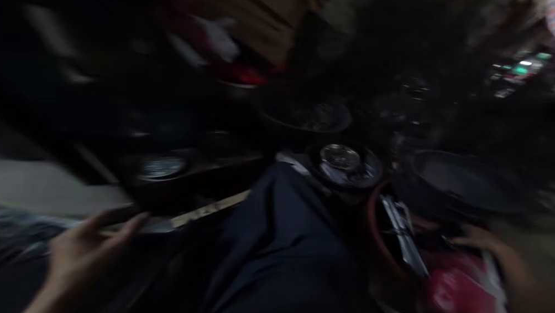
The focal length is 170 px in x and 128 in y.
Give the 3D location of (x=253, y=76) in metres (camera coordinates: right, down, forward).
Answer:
(-0.100, -0.498, 0.896)

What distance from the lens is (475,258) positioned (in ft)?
1.213

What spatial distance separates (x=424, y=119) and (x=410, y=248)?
101.6 cm

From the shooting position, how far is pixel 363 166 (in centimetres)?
80.1

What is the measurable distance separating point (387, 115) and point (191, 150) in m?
1.132

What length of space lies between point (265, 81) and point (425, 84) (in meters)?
1.101

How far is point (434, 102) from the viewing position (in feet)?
3.194

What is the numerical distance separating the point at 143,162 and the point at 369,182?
96.1cm

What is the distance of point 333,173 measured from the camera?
767mm

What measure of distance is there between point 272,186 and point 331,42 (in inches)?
72.24

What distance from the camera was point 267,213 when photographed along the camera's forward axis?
435mm

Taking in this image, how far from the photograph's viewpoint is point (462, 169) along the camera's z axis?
69.0cm

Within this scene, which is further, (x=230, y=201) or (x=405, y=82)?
(x=405, y=82)

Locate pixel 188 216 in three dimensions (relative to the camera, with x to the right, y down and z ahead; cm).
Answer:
(-38.3, 35.9, 90.5)

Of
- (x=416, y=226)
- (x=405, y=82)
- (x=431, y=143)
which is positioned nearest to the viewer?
(x=416, y=226)

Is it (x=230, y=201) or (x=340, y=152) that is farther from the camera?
(x=230, y=201)

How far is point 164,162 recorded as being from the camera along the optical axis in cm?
88.0

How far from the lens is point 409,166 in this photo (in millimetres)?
565

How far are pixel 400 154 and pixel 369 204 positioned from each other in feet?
1.773

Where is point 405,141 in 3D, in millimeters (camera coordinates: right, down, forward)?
(790, -126, 930)

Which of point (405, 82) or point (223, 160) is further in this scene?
point (405, 82)

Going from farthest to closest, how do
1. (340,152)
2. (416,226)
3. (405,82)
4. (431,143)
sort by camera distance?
(405,82)
(431,143)
(340,152)
(416,226)

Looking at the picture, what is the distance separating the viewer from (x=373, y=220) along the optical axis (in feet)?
1.842
